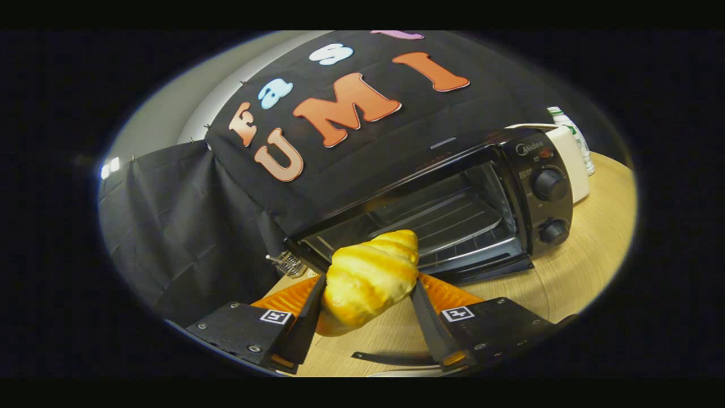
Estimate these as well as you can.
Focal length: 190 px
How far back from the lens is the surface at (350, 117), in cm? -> Approx. 64.4 centimetres.
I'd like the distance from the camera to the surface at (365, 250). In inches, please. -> Approx. 5.3 inches.
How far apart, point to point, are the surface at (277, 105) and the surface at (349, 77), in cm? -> Approx. 37.5 centimetres.
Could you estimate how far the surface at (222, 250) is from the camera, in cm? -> Approx. 80.7 centimetres.
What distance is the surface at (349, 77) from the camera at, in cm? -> Approx. 54.0 centimetres.
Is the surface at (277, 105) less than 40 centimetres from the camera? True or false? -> False.
